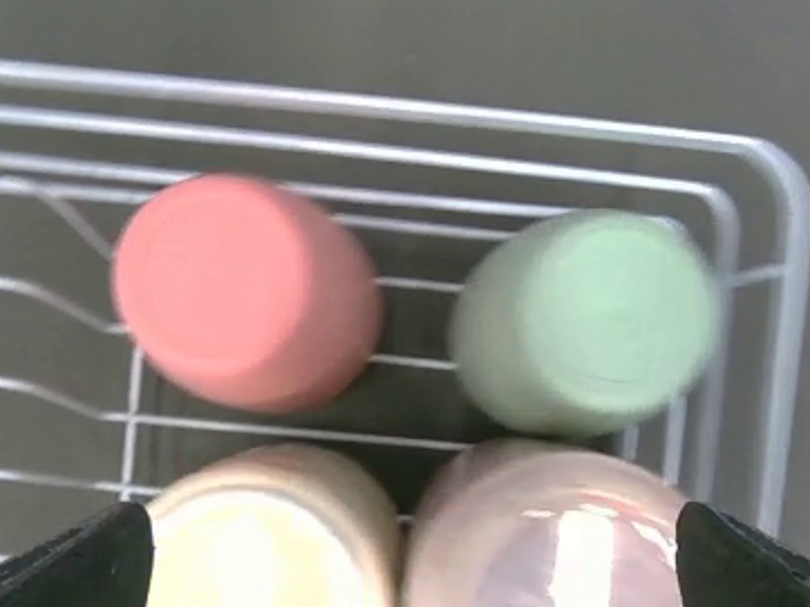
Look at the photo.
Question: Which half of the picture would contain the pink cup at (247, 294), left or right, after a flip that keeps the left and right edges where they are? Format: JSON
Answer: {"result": "left"}

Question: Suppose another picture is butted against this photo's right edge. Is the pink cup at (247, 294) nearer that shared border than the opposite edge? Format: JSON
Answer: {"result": "no"}

